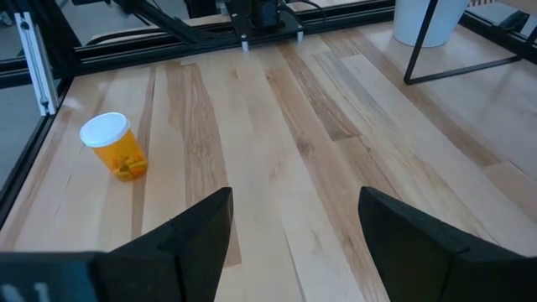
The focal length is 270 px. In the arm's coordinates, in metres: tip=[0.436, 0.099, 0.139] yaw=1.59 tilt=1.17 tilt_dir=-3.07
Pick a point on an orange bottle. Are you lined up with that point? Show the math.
Orange bottle: pixel (116, 149)
Spot straight below the gripper: below the image
Gap right in the image ≈ -0.181 m
Gap up in the image ≈ 0.134 m
Image right, in the arm's axes = (cos(yaw), sin(yaw)) = (cos(1.59), sin(1.59)) = (-0.019, 1.000)
Image up, in the arm's axes = (-sin(yaw), cos(yaw)) = (-1.000, -0.019)
Move = gap right × image right + gap up × image up = -0.181 × (-0.019, 1.000) + 0.134 × (-1.000, -0.019) = (-0.131, -0.184) m
New position = tip + move = (0.436, 0.099) + (-0.131, -0.184) = (0.305, -0.085) m
Length of the move = √((-0.131)² + (-0.184)²) = 0.226 m
Lined up (within 0.02 m)? 0.226 ≥ 0.02, so no
